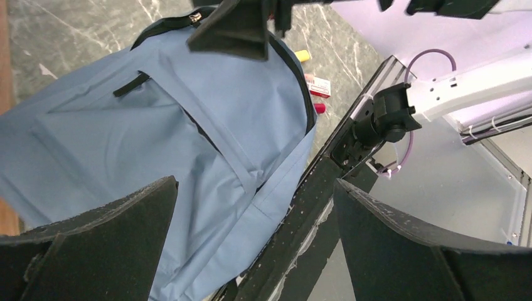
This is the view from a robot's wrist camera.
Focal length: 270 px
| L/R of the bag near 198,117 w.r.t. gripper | left |
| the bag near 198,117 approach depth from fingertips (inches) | 6.5 |
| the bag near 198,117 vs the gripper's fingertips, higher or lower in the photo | higher |
